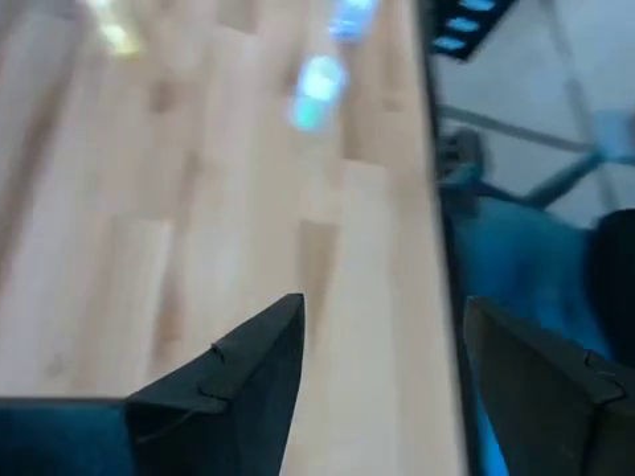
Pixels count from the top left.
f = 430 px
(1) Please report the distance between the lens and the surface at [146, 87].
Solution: About 36.2 cm.
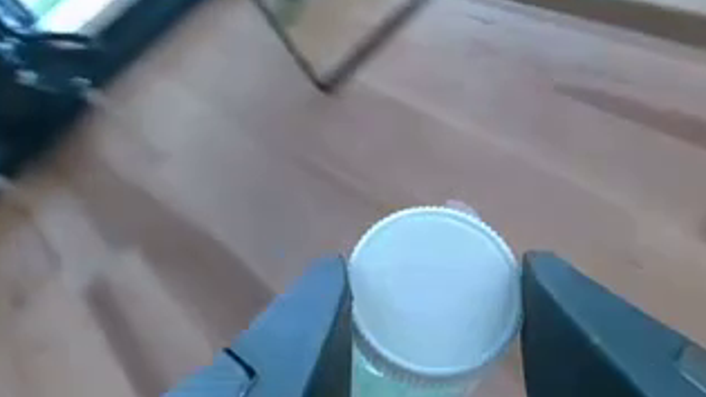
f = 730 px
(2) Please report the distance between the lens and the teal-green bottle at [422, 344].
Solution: About 10.2 cm.
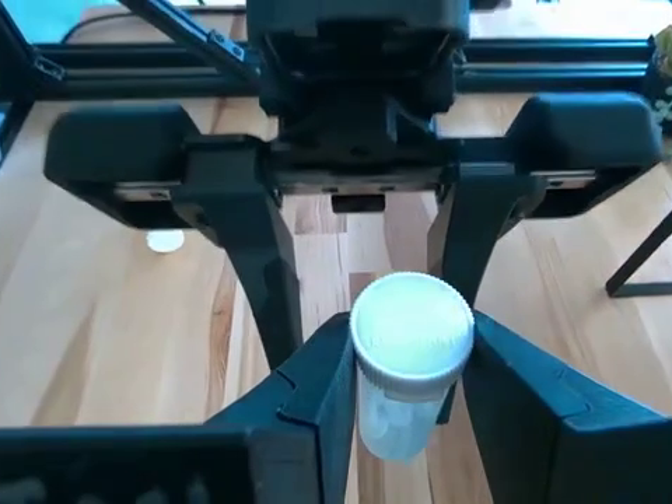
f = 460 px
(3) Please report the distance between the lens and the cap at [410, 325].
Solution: About 9.4 cm.
